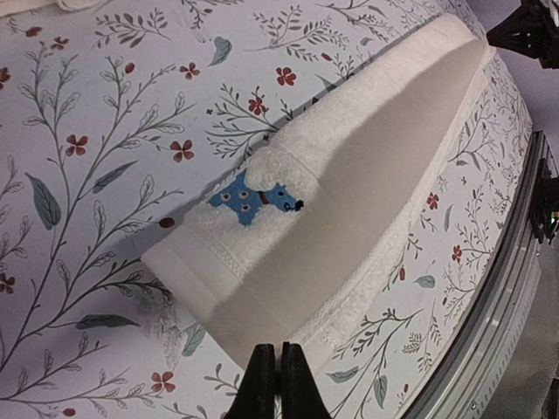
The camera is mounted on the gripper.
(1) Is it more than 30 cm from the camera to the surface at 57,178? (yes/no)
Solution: no
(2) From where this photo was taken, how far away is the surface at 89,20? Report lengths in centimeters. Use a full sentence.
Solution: From where the picture was taken, the surface at 89,20 is about 14.5 cm away.
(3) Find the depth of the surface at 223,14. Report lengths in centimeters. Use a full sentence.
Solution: The surface at 223,14 appears at a camera distance of 18.6 cm.
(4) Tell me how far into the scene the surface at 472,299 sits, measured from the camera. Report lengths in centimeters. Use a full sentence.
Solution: The camera sees the surface at 472,299 at a depth of 26.3 cm.
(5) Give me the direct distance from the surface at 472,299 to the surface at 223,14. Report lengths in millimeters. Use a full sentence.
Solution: The direct distance between the surface at 472,299 and the surface at 223,14 works out to 357 mm.
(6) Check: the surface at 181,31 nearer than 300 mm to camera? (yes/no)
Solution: yes
